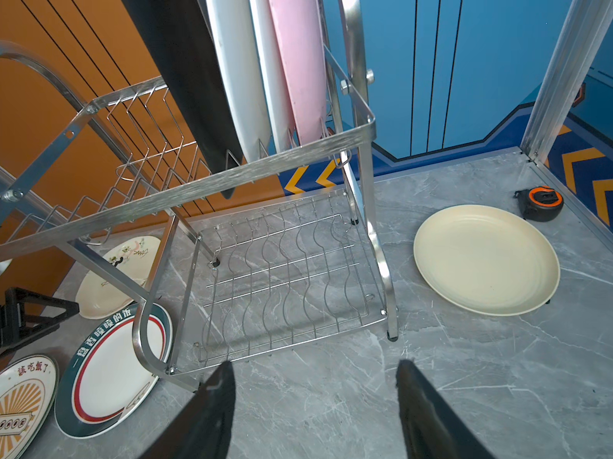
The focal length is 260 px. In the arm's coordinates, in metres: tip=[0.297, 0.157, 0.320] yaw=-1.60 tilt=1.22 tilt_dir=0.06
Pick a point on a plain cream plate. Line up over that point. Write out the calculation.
Plain cream plate: at (485, 259)
Going straight down, the gripper lands at: (378, 447)
Error right in the image ≈ 0.214 m
Error up in the image ≈ 0.221 m
Image right, in the arm's axes = (cos(yaw), sin(yaw)) = (cos(-1.60), sin(-1.60)) = (-0.029, -1.000)
Image up, in the arm's axes = (-sin(yaw), cos(yaw)) = (1.000, -0.029)
Move = error right * image right + error up * image up = 0.214 * (-0.029, -1.000) + 0.221 * (1.000, -0.029) = (0.215, -0.220) m
New position = tip + move = (0.297, 0.157) + (0.215, -0.220) = (0.512, -0.063) m
Length of the move = sqrt(0.215^2 + (-0.220)^2) = 0.308 m
Lined up before moving (within 0.02 m)? 0.308 >= 0.02, so no
